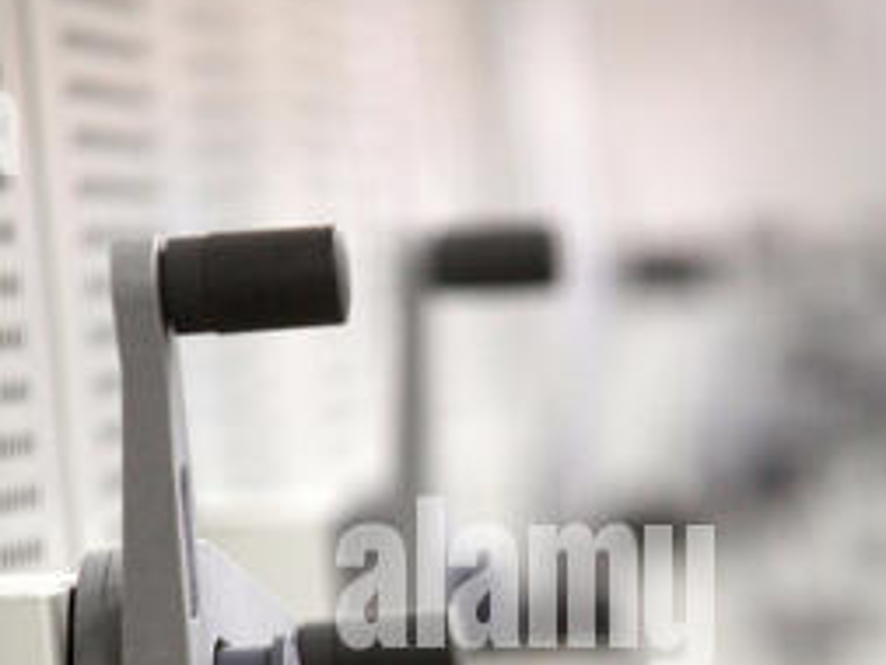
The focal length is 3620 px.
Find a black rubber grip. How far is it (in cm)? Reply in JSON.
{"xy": [257, 281], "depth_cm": 130.4}
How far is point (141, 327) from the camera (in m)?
1.321
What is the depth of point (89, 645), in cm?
139.0
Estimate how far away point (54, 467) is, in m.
1.566
